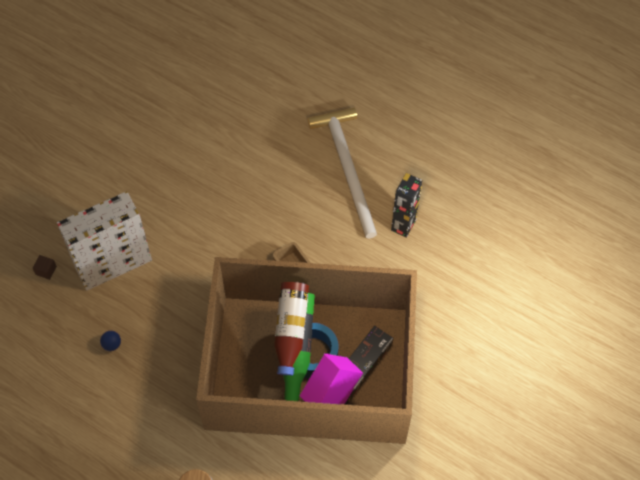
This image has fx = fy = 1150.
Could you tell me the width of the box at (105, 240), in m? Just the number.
0.15
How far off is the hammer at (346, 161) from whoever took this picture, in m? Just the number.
2.55
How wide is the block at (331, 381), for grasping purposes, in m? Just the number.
0.08
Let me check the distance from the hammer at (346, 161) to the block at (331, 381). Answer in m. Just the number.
0.58
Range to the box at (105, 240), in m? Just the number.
2.30
